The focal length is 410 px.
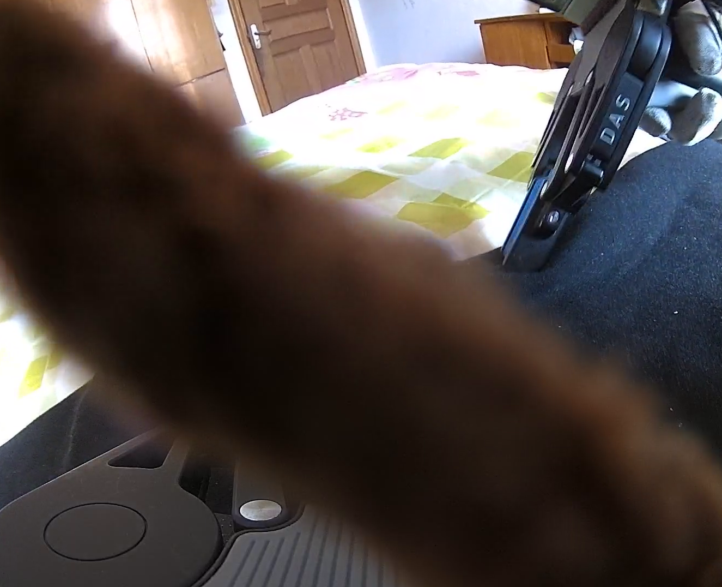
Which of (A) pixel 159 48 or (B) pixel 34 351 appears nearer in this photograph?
(B) pixel 34 351

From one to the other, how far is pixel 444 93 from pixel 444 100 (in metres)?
0.075

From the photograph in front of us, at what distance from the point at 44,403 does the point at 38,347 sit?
0.111m

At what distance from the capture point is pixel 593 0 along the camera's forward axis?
0.501ft

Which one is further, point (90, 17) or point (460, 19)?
point (460, 19)

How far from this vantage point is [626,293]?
16.7 cm

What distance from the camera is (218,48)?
1867mm

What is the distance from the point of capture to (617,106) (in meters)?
0.136

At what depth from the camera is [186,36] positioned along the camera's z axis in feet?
5.697

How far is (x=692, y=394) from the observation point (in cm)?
11.3

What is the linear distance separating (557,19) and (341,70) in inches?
79.22

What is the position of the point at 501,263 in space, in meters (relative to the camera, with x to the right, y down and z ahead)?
(0.077, -0.016, 0.216)

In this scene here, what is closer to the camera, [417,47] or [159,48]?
[159,48]

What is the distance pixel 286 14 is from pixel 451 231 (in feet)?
9.729

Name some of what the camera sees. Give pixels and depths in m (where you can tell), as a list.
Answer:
- wooden door [288,9]: 2.391 m
- blurred brown strap [326,298]

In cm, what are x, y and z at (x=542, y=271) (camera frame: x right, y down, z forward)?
(9.6, -1.2, 19.9)

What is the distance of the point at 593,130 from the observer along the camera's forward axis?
0.148 m

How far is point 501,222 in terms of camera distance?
258mm
